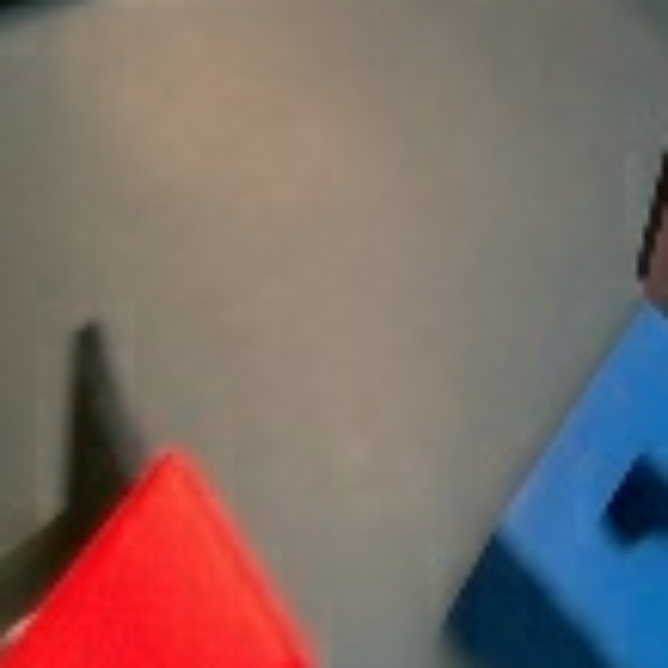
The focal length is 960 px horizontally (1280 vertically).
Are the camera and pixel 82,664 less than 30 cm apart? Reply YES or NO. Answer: YES
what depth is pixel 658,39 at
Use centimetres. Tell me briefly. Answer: The camera is 51.4 cm from pixel 658,39.
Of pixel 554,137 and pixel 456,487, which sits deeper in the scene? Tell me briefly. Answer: Pixel 554,137 is the more distant one.
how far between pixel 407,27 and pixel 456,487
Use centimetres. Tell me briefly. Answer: Looks like 19.3 cm.
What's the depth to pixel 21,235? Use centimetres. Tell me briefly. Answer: Approximately 34.8 cm.
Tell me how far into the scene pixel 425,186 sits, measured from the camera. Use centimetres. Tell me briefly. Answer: It's about 41.2 cm away.
